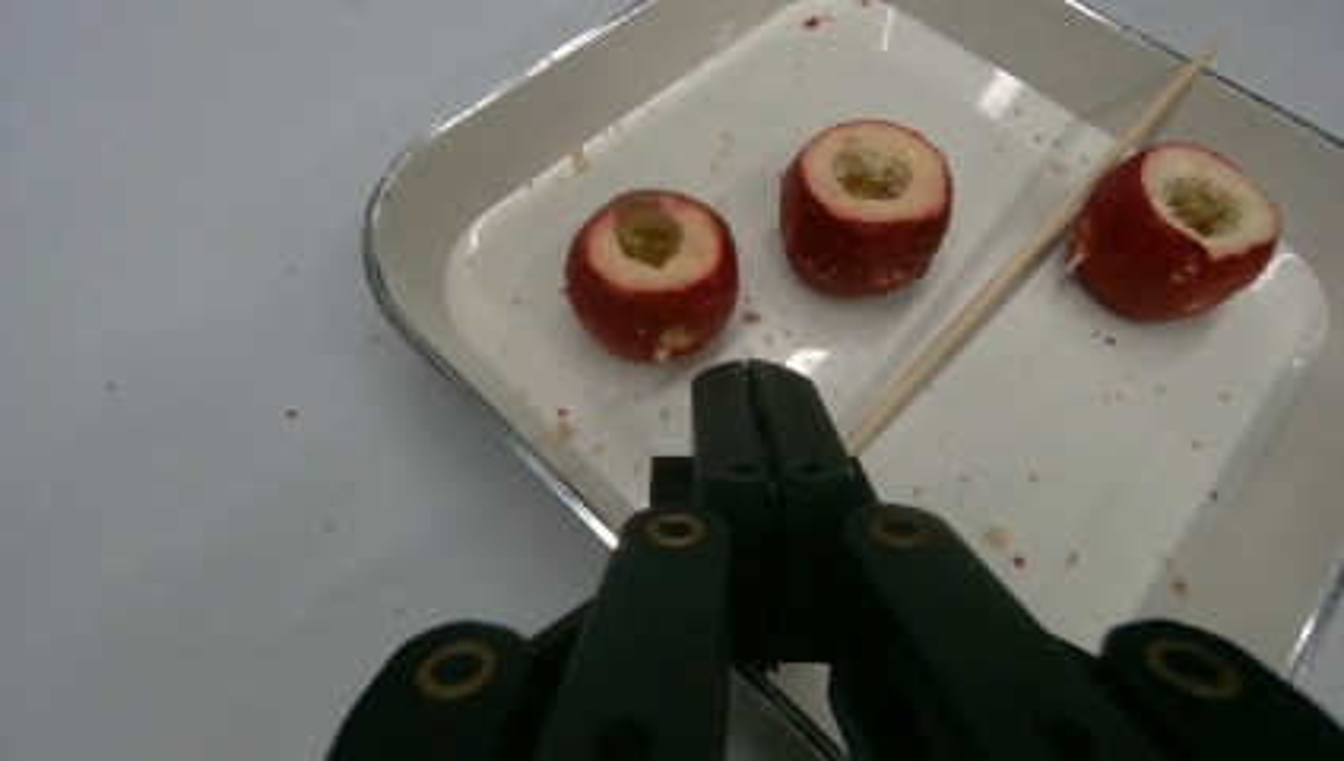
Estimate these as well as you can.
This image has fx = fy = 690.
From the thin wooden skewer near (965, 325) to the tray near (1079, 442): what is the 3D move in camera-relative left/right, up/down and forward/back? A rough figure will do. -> right: 16 millimetres, down: 21 millimetres, back: 9 millimetres
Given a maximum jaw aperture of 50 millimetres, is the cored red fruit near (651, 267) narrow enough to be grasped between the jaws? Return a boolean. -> true
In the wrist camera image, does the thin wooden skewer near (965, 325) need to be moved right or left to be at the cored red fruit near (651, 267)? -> left
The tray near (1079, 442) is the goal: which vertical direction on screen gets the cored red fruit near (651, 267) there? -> down
